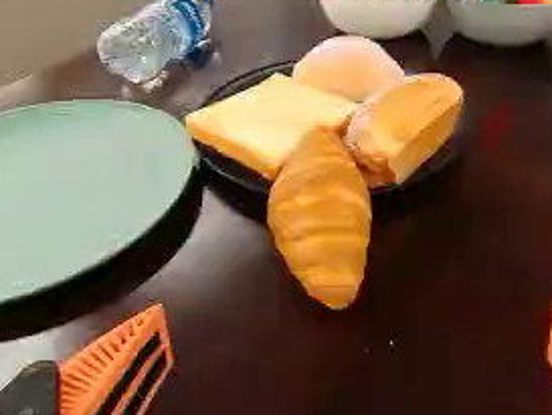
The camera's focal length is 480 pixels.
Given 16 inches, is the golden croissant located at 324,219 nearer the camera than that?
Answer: Yes.
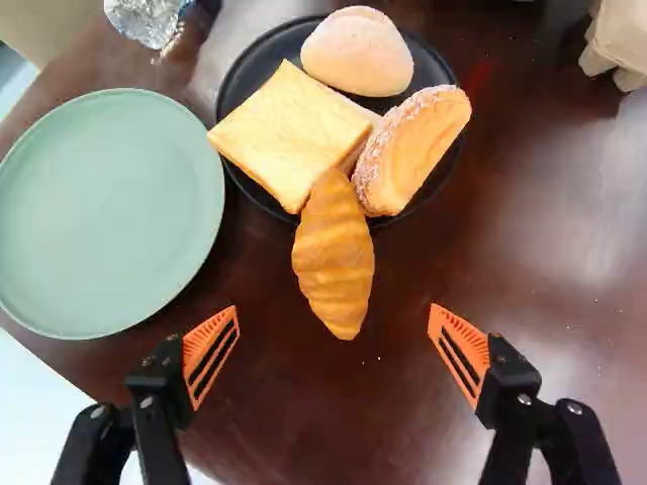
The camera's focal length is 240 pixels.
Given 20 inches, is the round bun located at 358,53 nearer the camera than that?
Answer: Yes.
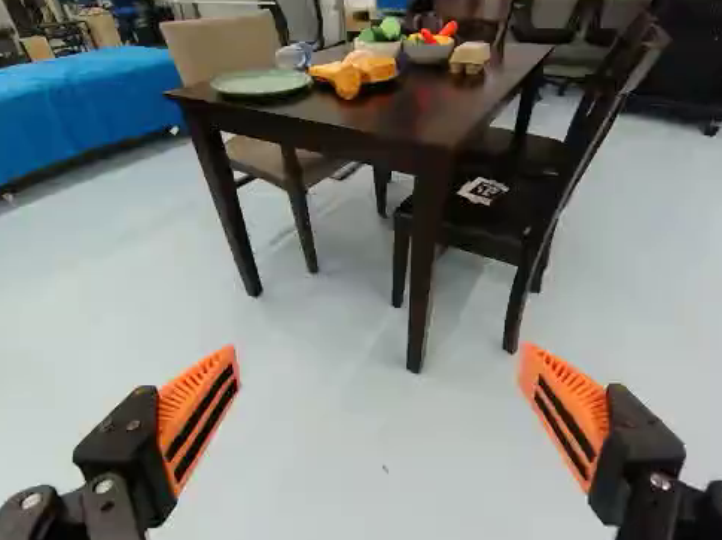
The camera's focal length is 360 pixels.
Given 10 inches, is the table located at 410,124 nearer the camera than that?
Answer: No.
